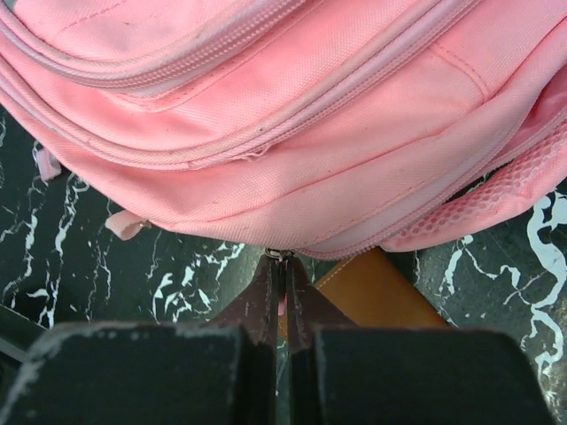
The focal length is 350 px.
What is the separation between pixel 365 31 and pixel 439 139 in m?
0.050

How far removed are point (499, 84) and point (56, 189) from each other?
319 millimetres

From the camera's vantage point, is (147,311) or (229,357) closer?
(229,357)

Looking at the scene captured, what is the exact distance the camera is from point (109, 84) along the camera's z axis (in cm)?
13.4

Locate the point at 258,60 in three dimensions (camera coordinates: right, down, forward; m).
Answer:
(-0.011, -0.059, 0.132)

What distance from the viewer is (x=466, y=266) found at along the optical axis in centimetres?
19.9

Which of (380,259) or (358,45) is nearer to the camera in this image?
(358,45)

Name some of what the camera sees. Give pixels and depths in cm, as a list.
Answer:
- bag (292, 133): 13.4 cm
- brown leather wallet (372, 297): 20.0 cm

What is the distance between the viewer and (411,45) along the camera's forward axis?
12.5 centimetres

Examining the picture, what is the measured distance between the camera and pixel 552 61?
13.0 centimetres

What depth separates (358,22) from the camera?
120 mm

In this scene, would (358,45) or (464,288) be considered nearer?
(358,45)

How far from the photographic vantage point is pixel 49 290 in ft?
0.939

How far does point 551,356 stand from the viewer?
0.608 ft

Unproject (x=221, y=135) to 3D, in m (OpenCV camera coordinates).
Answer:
(-0.025, -0.032, 0.135)

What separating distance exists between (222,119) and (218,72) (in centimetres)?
1.9

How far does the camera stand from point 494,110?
132 mm

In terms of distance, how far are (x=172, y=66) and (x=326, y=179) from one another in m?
0.072
